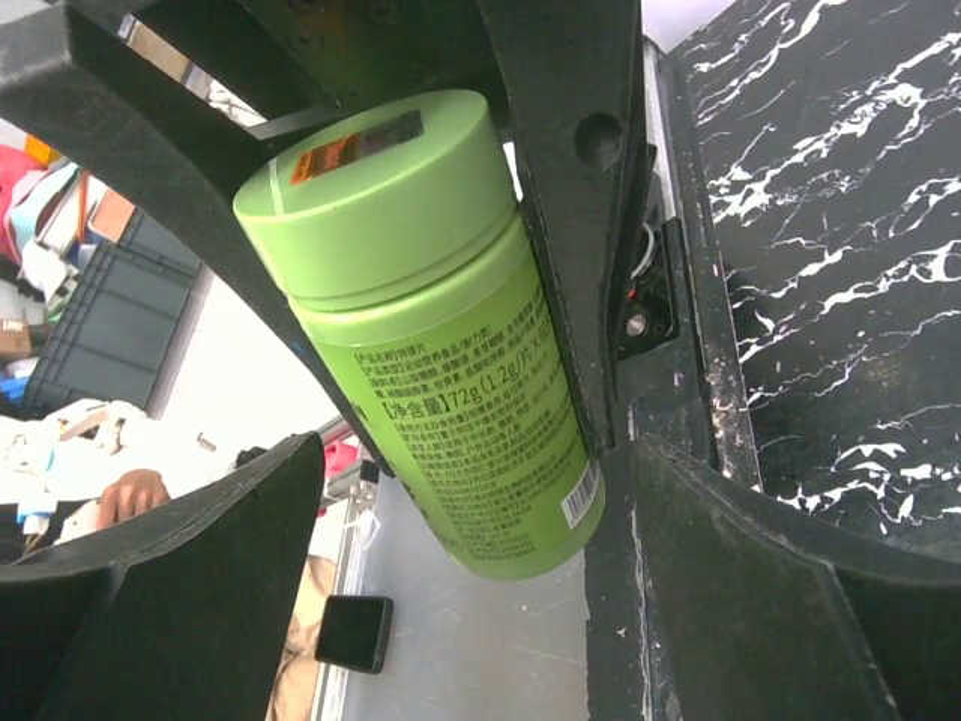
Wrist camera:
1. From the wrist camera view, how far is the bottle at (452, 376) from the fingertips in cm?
That's about 4.5 centimetres.
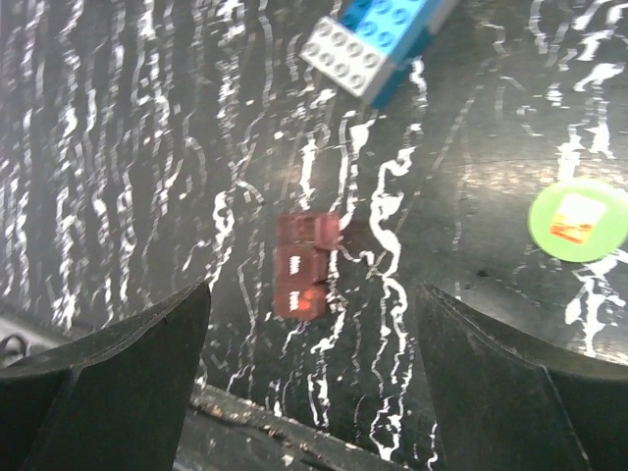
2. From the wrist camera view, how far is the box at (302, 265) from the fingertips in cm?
That's about 16.2 centimetres.
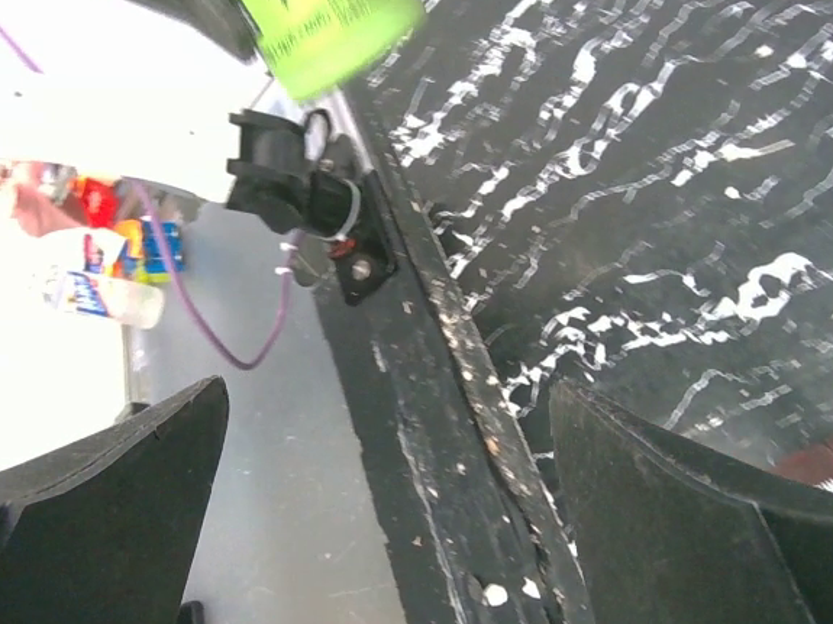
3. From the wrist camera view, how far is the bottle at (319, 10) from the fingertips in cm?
That's about 10.1 centimetres.
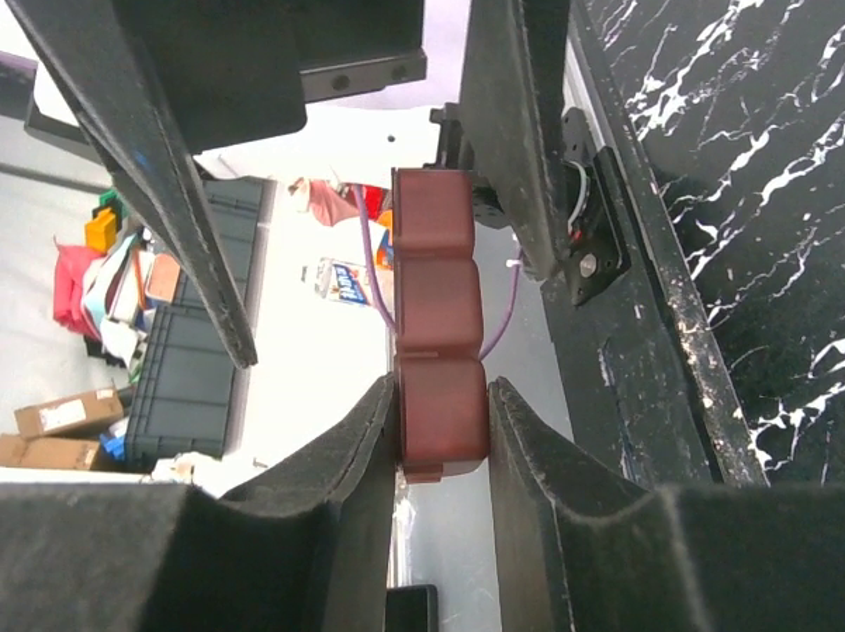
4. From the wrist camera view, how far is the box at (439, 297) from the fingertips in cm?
That's about 2.5 centimetres.
